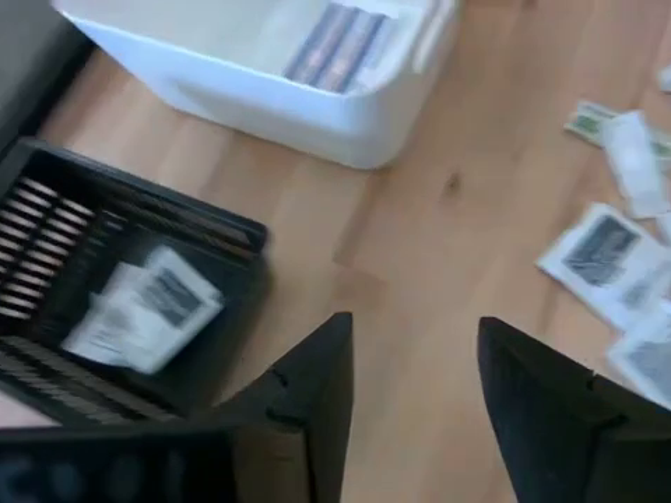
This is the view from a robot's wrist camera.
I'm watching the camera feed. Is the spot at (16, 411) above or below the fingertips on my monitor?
In the picture, the spot at (16, 411) is below the fingertips.
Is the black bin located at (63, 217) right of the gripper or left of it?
For the black bin located at (63, 217), it's left.
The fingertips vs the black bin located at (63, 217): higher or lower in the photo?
In the photo, the fingertips appear lower than the black bin located at (63, 217).
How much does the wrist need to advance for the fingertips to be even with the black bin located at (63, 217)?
157 mm.
